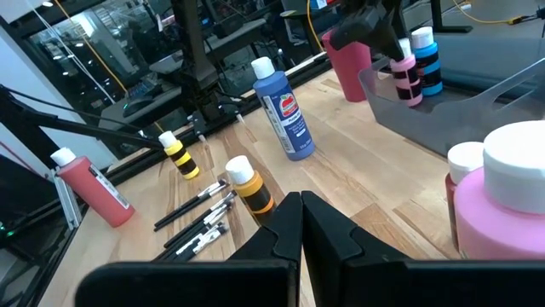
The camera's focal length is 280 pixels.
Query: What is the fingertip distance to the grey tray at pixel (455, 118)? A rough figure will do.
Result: 26 centimetres.
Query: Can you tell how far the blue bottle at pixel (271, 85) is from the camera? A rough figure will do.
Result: 38 centimetres.
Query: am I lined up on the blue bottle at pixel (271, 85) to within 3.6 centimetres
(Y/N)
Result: Y.
